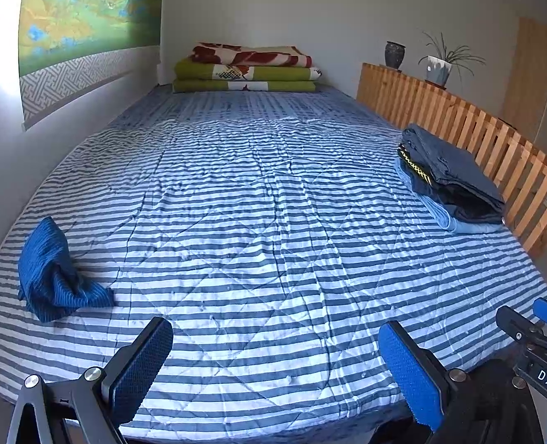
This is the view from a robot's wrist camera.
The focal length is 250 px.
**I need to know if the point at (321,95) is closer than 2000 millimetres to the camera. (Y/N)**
Y

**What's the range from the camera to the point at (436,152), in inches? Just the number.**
21.3

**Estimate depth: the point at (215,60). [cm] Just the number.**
143.4

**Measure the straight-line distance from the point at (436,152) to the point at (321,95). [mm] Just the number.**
1255

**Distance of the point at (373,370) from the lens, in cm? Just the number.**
27.2

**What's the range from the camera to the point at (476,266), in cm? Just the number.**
43.3

